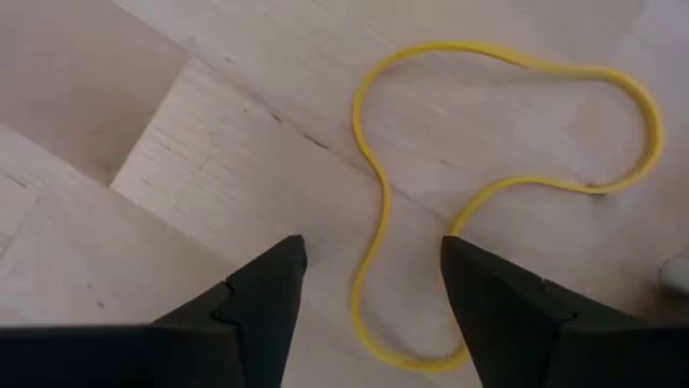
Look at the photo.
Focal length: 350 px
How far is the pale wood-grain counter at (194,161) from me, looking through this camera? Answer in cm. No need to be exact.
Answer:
10 centimeters
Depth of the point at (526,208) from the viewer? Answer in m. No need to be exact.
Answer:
0.11 meters
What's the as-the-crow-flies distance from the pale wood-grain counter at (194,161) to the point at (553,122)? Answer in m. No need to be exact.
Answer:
0.11 meters
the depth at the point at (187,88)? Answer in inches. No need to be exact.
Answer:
4 inches
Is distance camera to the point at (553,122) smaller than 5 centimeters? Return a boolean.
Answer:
False
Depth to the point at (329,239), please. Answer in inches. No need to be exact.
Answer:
4 inches
